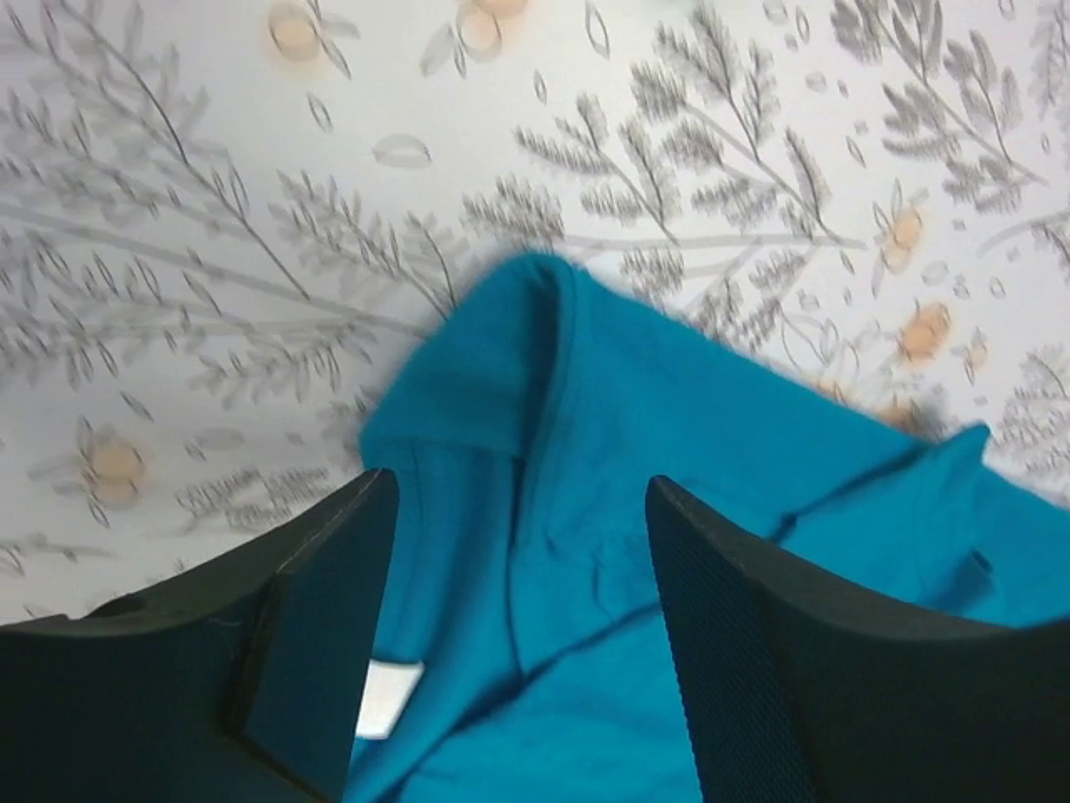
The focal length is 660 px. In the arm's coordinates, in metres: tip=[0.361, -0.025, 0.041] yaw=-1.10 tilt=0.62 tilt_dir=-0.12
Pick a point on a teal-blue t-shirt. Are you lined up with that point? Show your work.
Teal-blue t-shirt: at (525, 430)
Spot straight below the gripper: (490, 455)
Offset right in the picture ~ 0.010 m
Offset up in the picture ~ 0.006 m
Picture right, in the arm's axes = (cos(yaw), sin(yaw)) = (cos(-1.10), sin(-1.10)) = (0.454, -0.891)
Picture up, in the arm's axes = (-sin(yaw), cos(yaw)) = (0.891, 0.454)
Move = offset right * picture right + offset up * picture up = 0.010 * (0.454, -0.891) + 0.006 * (0.891, 0.454) = (0.010, -0.006) m
Target = tip + move = (0.361, -0.025) + (0.010, -0.006) = (0.371, -0.031) m
Distance to move = sqrt(0.010**2 + (-0.006)**2) = 0.012 m
Lined up (within 0.02 m)? 0.012 < 0.02, so yes
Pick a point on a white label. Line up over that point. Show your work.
White label: at (392, 681)
Spot straight below the gripper: (490, 455)
Offset right in the picture ~ -0.029 m
Offset up in the picture ~ -0.067 m
Picture right, in the arm's axes = (cos(yaw), sin(yaw)) = (cos(-1.10), sin(-1.10)) = (0.454, -0.891)
Picture up, in the arm's axes = (-sin(yaw), cos(yaw)) = (0.891, 0.454)
Move = offset right * picture right + offset up * picture up = -0.029 * (0.454, -0.891) + (-0.067) * (0.891, 0.454) = (-0.073, -0.005) m
Target = tip + move = (0.361, -0.025) + (-0.073, -0.005) = (0.288, -0.030) m
Distance to move = sqrt((-0.073)**2 + (-0.005)**2) = 0.073 m
Lined up before moving (within 0.02 m)? 0.073 >= 0.02, so no
